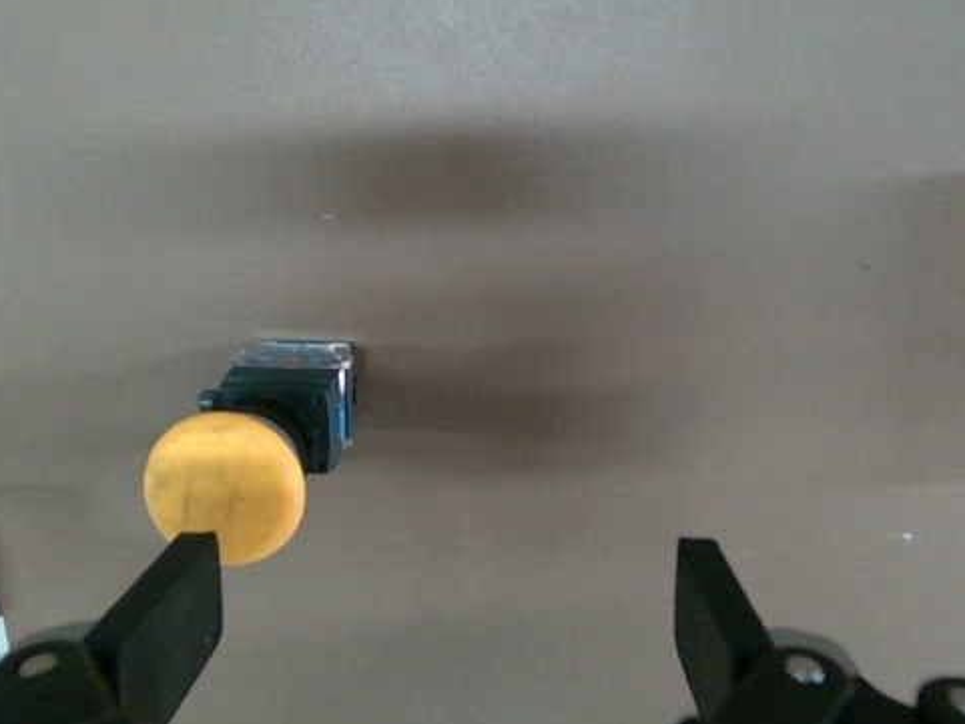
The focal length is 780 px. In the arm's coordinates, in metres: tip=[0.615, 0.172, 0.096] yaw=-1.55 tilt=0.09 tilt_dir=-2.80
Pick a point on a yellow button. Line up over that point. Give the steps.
Yellow button: at (223, 472)
Going straight down, the gripper lands at: (462, 391)
Offset right in the picture ≈ -0.055 m
Offset up in the picture ≈ 0.010 m (measured in the arm's xy plane; from this camera angle, the point appears below the landing spot)
Picture right, in the arm's axes = (cos(yaw), sin(yaw)) = (cos(-1.55), sin(-1.55)) = (0.021, -1.000)
Picture up, in the arm's axes = (-sin(yaw), cos(yaw)) = (1.000, 0.021)
Move = offset right * picture right + offset up * picture up = -0.055 * (0.021, -1.000) + 0.010 * (1.000, 0.021) = (0.009, 0.055) m
Goal = tip + move = (0.615, 0.172) + (0.009, 0.055) = (0.624, 0.227) m
Distance to move = sqrt(0.009^2 + 0.055^2) = 0.056 m
Lined up before moving (within 0.02 m)? 0.056 >= 0.02, so no
